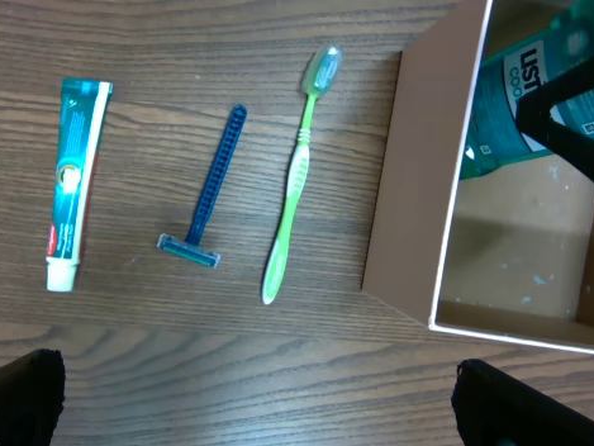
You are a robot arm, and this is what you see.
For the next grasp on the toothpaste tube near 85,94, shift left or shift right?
left

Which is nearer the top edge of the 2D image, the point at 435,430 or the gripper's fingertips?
the gripper's fingertips

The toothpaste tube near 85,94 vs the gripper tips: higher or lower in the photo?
higher

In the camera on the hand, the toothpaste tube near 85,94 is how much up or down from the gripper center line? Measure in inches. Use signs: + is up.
+1.3

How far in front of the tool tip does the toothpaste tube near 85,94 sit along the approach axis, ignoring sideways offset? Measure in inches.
8.6

